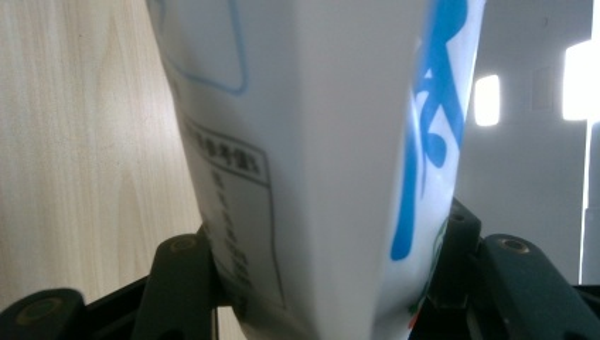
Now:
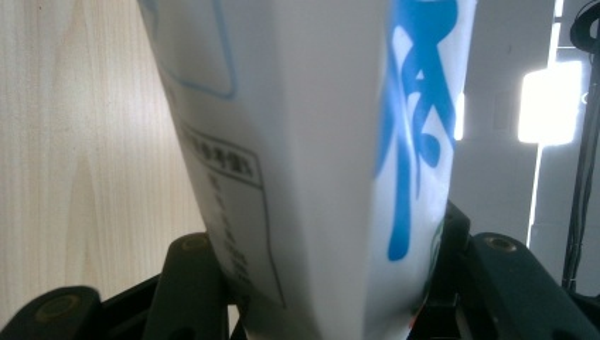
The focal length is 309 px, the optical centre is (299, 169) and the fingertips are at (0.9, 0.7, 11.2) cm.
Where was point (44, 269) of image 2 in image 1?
[100, 278]
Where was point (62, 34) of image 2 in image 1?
[101, 58]
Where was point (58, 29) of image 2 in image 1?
[97, 53]
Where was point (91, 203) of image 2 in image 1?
[137, 214]
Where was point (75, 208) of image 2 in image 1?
[123, 220]
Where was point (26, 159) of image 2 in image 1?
[78, 176]
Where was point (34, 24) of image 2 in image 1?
[76, 51]
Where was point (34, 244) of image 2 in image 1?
[90, 254]
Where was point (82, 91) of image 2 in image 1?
[121, 109]
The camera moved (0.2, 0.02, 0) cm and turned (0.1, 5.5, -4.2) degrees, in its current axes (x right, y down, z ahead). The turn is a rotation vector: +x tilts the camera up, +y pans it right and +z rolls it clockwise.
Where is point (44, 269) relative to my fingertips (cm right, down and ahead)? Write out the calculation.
Same point in image 1: (100, 278)
Lens distortion: small
Corrected for the turn = (100, 278) rotated by (-0.1, -5.5, 4.2) degrees = (47, 269)
Parallax in x = 47 - 44 = 3 px, too small to triangulate
Depth by eye ≈ 14.5 cm
Right of the camera ≈ -12.1 cm
Down from the camera ≈ 4.8 cm
From the fingertips = (right, down, depth) - fingertips = (-12.1, 4.8, 14.5) - (0.9, 0.7, 11.2) = (-13.0, 4.1, 3.3) cm
Between the fingers? no
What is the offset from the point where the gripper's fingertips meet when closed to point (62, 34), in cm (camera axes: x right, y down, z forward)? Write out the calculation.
Same point in image 1: (101, 58)
Lens distortion: small
Corrected for the turn = (101, 58) rotated by (-0.1, -5.5, 4.2) degrees = (66, 35)
Parallax in x = 66 - 62 = 4 px, too small to triangulate
Depth by eye ≈ 15.1 cm
Right of the camera ≈ -11.7 cm
Down from the camera ≈ -6.7 cm
From the fingertips = (right, down, depth) - fingertips = (-11.7, -6.7, 15.1) - (0.9, 0.7, 11.2) = (-12.6, -7.4, 3.9) cm
Between the fingers? no
